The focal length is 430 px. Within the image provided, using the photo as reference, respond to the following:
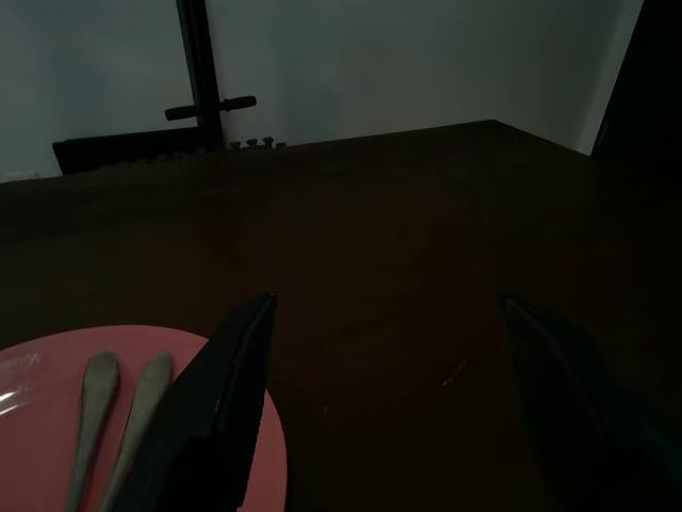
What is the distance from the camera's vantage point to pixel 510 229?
0.411 metres

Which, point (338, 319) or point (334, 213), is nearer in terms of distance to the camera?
point (338, 319)

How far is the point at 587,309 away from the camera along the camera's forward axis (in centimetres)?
30.7

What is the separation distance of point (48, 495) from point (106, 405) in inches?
1.74

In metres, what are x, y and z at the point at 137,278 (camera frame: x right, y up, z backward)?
(-0.160, -0.024, -0.339)

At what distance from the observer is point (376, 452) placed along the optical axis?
213mm

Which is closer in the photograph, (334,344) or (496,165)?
(334,344)

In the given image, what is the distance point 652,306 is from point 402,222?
0.211m

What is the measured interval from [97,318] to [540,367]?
0.985 feet

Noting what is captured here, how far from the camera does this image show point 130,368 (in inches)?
9.76

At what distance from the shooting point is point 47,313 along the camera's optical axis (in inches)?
11.94

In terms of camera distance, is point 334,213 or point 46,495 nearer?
point 46,495

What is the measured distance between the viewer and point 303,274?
0.346 meters

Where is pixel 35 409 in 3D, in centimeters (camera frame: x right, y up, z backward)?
(-16.5, -8.7, -23.2)

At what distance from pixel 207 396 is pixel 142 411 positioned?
0.592ft

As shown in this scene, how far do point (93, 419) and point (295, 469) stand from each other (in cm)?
10.8

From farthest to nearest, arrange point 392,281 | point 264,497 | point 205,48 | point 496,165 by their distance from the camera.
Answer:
point 205,48 → point 496,165 → point 392,281 → point 264,497

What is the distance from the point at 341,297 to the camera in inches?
12.65

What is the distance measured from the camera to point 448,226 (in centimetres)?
41.5

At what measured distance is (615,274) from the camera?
1.134 ft

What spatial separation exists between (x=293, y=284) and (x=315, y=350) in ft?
0.246

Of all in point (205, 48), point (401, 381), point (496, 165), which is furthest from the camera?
point (205, 48)

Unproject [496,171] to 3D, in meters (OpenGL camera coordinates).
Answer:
(0.193, 0.097, -0.543)
